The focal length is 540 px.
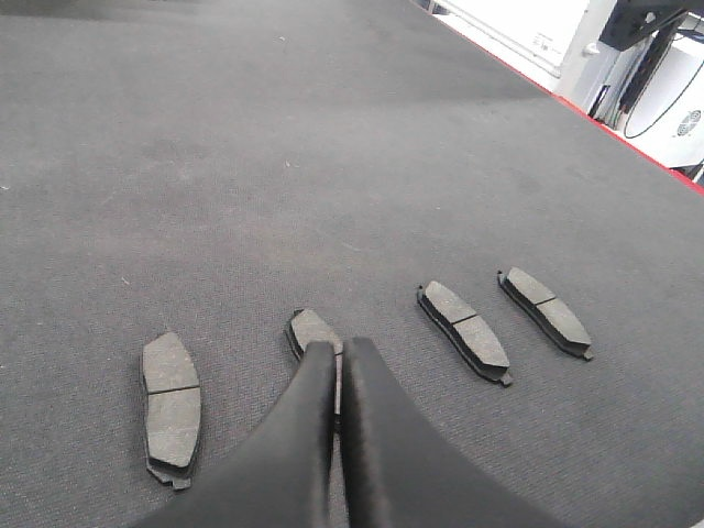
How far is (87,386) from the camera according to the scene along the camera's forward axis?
35.8cm

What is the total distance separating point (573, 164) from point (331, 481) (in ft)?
2.109

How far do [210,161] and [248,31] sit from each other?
426 mm

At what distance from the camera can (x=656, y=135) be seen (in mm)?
1616

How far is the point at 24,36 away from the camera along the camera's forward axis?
0.728m

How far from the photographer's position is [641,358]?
498mm

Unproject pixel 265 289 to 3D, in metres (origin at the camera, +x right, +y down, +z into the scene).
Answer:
(-0.063, 0.042, 0.459)

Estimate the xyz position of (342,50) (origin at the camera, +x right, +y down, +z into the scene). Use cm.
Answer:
(0.5, -33.5, 95.4)

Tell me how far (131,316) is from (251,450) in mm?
360

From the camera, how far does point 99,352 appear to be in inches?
14.93

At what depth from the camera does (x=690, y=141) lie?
1672 millimetres

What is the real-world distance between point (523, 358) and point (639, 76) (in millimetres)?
1375

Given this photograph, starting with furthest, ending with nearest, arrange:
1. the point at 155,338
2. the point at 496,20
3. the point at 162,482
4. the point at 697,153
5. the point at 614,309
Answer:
the point at 697,153 → the point at 496,20 → the point at 614,309 → the point at 155,338 → the point at 162,482

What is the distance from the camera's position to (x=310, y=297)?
46.3 cm

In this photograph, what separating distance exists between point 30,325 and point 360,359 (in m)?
0.353

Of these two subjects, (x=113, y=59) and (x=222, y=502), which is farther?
(x=113, y=59)

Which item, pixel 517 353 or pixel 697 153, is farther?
pixel 697 153

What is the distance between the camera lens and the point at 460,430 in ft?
1.299

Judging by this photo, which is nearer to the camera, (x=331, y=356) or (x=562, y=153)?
(x=331, y=356)

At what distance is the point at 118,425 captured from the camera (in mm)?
343

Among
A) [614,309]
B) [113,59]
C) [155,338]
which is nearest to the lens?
[155,338]

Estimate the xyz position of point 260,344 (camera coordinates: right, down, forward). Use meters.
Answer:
(-0.061, 0.080, 0.415)

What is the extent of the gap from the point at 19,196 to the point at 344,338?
31.4 centimetres
